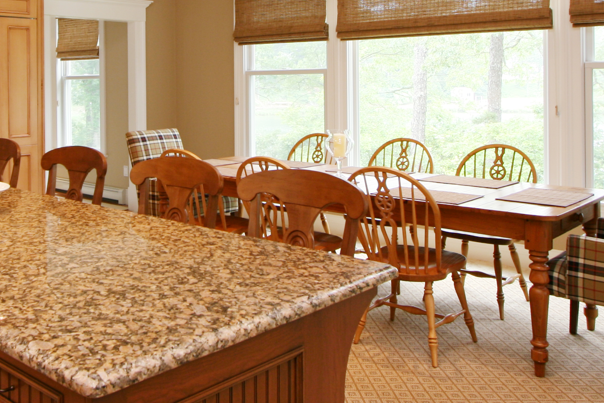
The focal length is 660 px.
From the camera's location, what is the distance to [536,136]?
4.95 metres

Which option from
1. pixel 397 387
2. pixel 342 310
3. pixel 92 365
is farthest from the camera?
pixel 397 387

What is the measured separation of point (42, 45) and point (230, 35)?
2.08 metres

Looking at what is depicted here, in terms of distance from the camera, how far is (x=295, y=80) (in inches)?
239

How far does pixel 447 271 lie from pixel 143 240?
1951 mm

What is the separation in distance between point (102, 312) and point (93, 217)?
953mm

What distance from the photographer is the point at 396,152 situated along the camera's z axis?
5.47 metres

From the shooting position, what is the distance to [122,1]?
19.8 ft

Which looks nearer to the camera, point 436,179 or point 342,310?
point 342,310

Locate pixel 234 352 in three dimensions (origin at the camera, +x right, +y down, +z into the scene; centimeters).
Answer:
(-13, 26, 122)

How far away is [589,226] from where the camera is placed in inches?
146

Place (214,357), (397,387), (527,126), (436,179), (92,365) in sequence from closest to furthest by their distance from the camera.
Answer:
(92,365)
(214,357)
(397,387)
(436,179)
(527,126)

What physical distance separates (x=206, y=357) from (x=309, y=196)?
100cm

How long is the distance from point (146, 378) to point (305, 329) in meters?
0.46

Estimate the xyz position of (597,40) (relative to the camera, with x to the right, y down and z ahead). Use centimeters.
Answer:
(190, -110, 466)

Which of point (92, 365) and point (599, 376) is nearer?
point (92, 365)

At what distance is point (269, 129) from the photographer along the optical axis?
6.31 meters

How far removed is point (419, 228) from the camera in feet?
13.7

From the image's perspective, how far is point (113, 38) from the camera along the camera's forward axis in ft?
21.6

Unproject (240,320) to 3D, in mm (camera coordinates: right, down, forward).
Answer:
(-115, 200, 1188)

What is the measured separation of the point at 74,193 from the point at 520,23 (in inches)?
134

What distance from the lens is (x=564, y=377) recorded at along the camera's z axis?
11.1 ft

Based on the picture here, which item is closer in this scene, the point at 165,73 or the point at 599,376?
the point at 599,376
